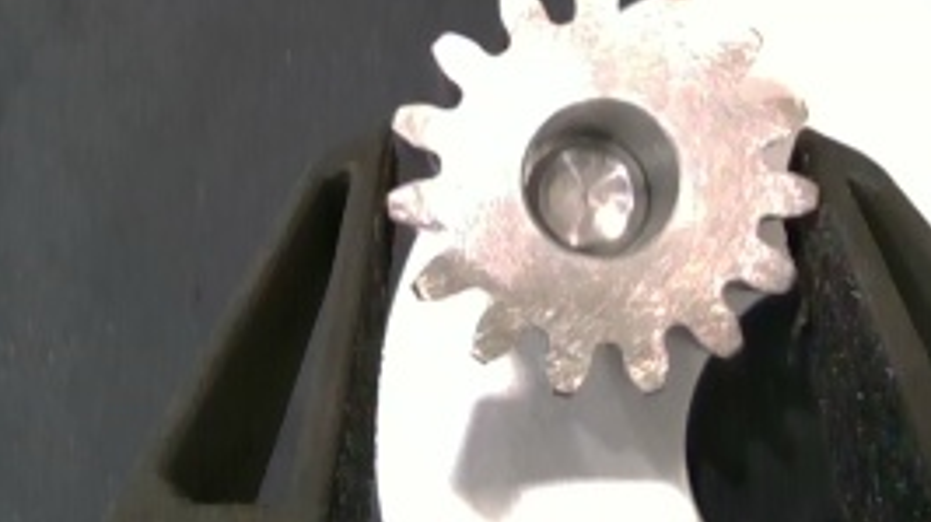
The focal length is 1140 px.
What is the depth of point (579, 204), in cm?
11.4
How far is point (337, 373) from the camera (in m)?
0.087
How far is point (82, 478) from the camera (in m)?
0.174
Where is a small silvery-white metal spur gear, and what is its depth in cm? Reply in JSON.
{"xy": [614, 138], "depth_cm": 11.3}
